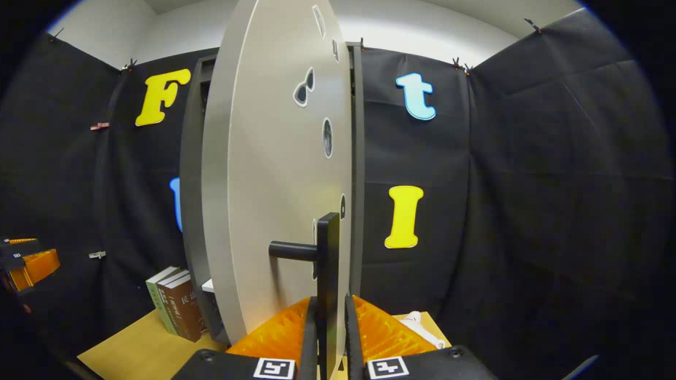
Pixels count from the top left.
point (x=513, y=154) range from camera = 72.7 centimetres.
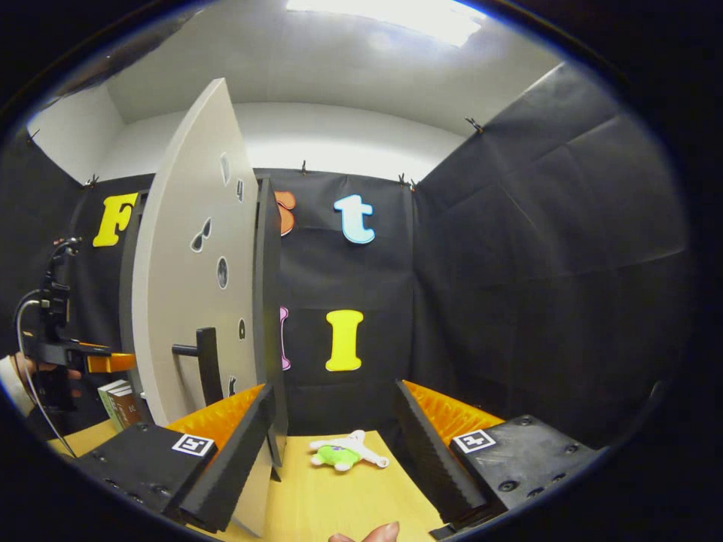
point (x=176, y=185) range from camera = 14.2 centimetres.
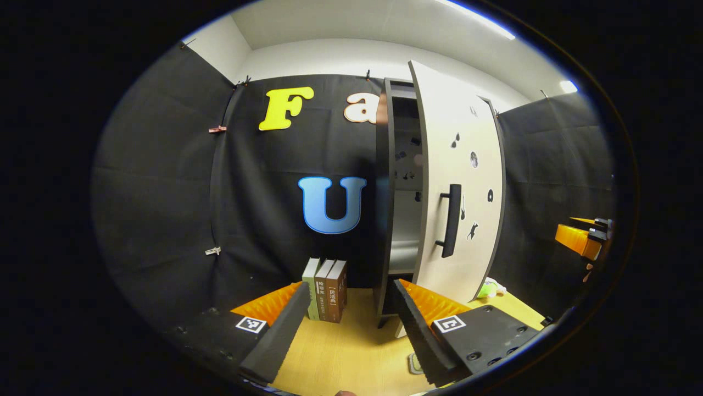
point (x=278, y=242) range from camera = 84.1 centimetres.
